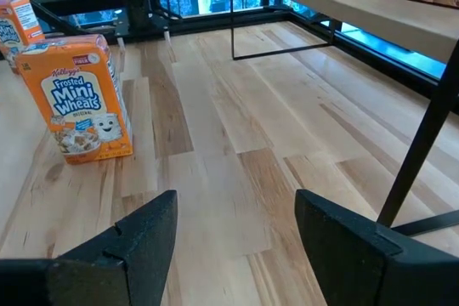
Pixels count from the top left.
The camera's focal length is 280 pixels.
[request] In the direction the fingers point, how far is the orange box at (65, 65) ahead of the jaws?
[reply] I'd say 6.3 inches.
[request] How far is the orange box at (65, 65) displaced sideways from the gripper fingers?
[reply] About 5.6 inches to the left.
[request] From the gripper's perspective, how far above or below its aim is the orange box at (65, 65)?
[reply] Move 1.7 inches up.
